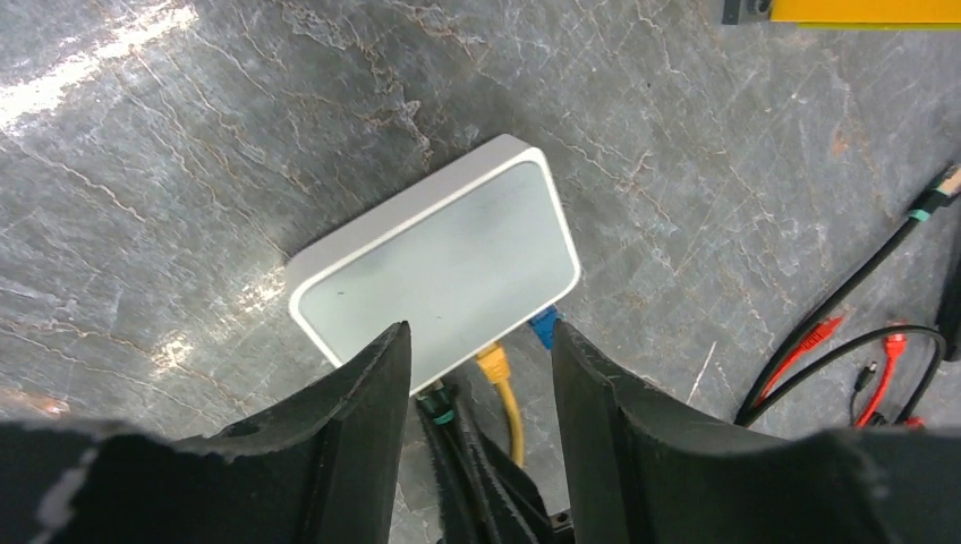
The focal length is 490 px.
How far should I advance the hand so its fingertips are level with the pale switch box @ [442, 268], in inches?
1.3 in
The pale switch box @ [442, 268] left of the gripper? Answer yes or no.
yes
